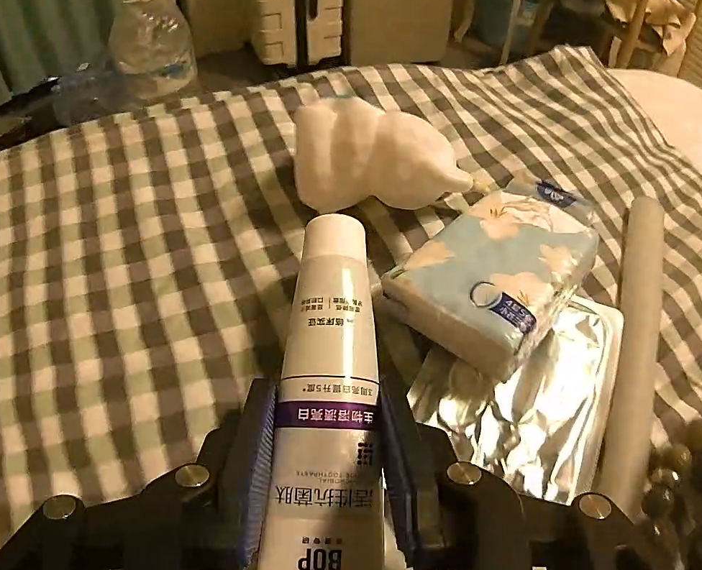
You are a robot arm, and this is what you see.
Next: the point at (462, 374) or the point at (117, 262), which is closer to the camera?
The point at (462, 374) is the nearer one.
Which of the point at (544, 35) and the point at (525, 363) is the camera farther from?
It would be the point at (544, 35).
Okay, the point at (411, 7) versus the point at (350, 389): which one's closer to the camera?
The nearer one is the point at (350, 389).
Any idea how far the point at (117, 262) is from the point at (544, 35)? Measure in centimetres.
Just about 182.9 cm.
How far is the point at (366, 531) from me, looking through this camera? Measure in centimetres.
Its depth is about 9.2 cm.
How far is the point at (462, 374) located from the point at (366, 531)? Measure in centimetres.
Roughly 6.3 cm.
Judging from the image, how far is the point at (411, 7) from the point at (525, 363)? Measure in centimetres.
Just about 150.4 cm.
